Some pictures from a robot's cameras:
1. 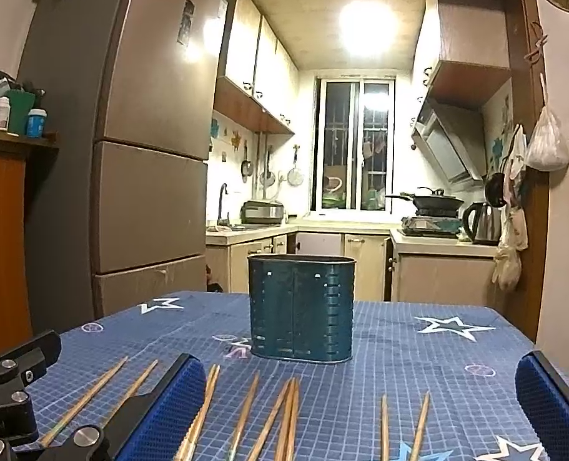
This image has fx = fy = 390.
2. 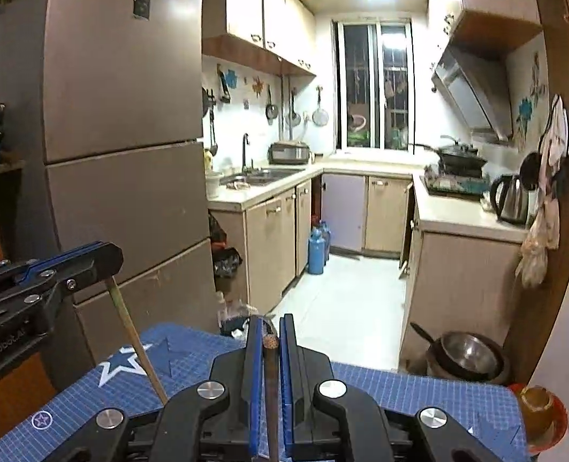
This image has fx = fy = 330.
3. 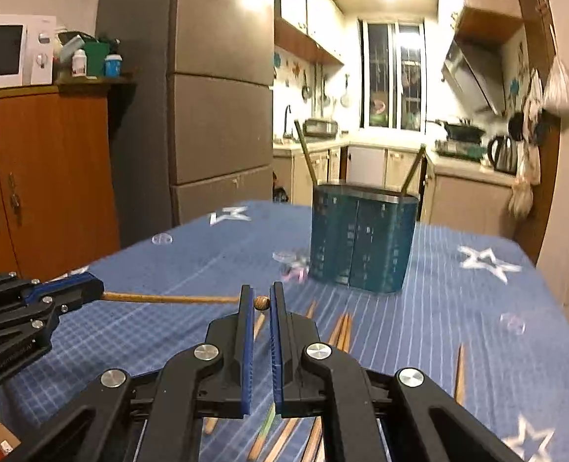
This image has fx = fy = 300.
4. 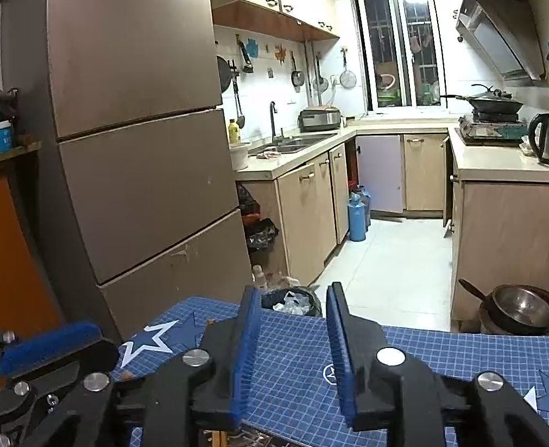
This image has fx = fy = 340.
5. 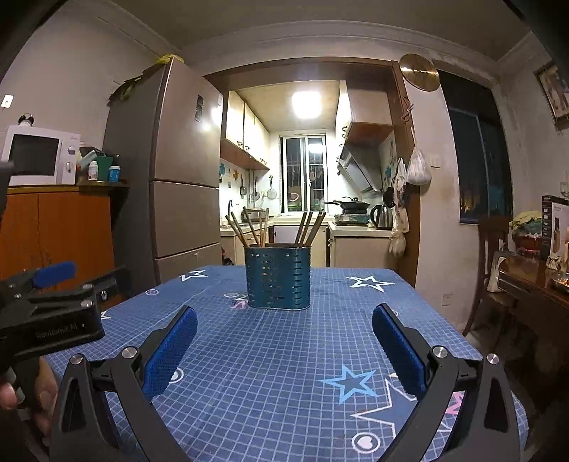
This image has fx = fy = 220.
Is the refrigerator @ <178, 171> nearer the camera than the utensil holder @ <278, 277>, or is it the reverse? utensil holder
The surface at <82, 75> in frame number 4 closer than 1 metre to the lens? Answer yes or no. Yes
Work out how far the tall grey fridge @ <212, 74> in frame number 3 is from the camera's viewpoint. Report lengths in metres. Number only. 0.89
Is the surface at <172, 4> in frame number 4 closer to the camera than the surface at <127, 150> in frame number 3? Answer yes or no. Yes
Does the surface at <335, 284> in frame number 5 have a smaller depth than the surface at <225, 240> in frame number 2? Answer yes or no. Yes
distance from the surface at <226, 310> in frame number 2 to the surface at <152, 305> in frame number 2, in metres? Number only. 0.71
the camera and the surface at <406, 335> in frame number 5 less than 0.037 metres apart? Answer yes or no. No
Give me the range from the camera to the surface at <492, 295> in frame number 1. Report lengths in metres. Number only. 1.54
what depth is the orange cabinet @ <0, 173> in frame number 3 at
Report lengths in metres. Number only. 0.54
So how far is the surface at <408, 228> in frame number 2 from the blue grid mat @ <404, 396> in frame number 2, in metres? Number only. 2.18
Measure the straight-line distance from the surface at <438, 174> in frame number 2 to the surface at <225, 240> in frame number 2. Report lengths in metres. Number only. 1.24
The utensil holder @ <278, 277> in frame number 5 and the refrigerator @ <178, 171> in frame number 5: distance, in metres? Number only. 0.81
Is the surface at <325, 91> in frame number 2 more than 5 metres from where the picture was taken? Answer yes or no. No
